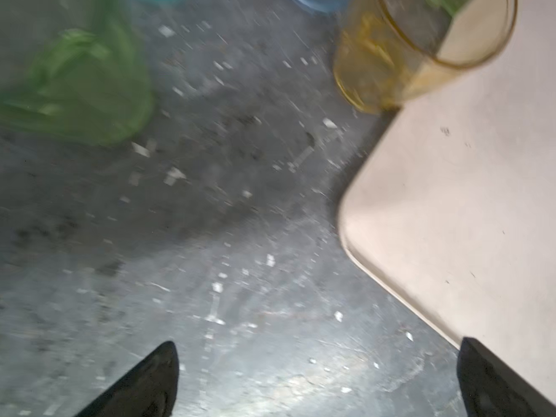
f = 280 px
If the tall amber tumbler switched sides relative to the gripper, would it end up on the camera's right? -> no
Does the tall amber tumbler lie within pixel columns width / 2 to width? -> yes
